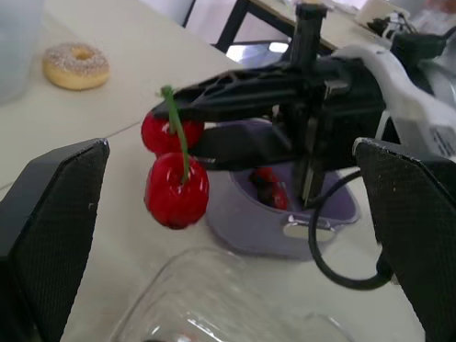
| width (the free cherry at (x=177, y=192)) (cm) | 2.4 |
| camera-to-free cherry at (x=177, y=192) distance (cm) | 13.6 |
